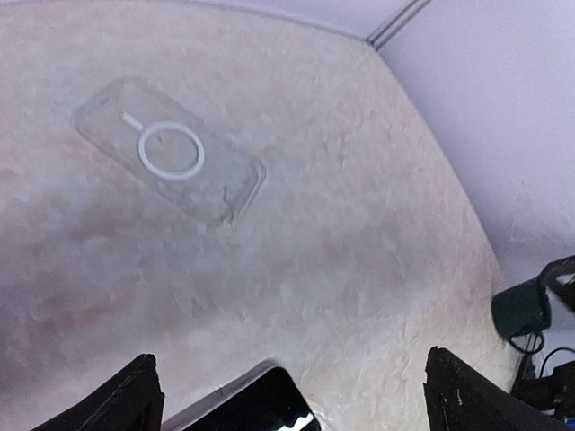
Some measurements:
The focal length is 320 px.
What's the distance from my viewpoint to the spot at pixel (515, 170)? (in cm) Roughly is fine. I'd estimate 52 centimeters.
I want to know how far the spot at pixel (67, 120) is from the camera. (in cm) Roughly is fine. Depth: 19 centimeters.
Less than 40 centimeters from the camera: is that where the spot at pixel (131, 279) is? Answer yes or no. yes
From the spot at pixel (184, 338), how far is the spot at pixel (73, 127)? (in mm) ~174 millimeters
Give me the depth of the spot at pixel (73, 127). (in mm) The camera is 195 millimeters from the spot at pixel (73, 127).
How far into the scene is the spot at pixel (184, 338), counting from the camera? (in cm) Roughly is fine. Close to 19 centimeters.
